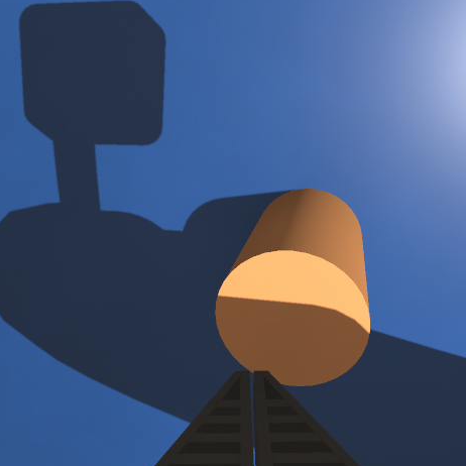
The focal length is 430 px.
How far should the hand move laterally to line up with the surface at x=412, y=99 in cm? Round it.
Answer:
right by 6 centimeters
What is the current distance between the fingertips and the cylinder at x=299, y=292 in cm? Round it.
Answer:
3 centimeters
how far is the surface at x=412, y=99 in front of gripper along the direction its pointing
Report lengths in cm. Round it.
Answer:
6 centimeters
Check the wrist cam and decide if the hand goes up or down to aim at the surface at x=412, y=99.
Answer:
up
